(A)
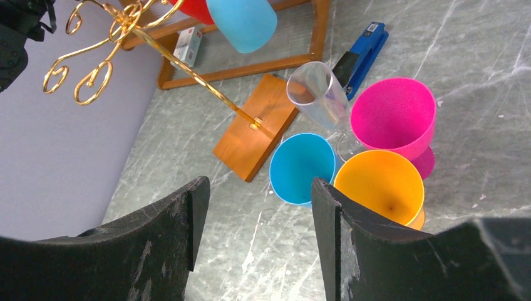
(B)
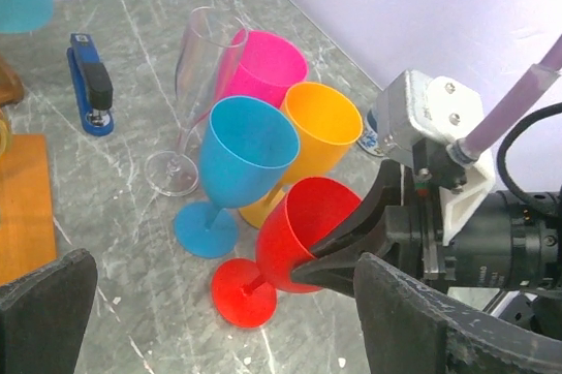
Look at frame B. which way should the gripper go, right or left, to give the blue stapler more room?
Right.

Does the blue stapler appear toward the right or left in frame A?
Right.

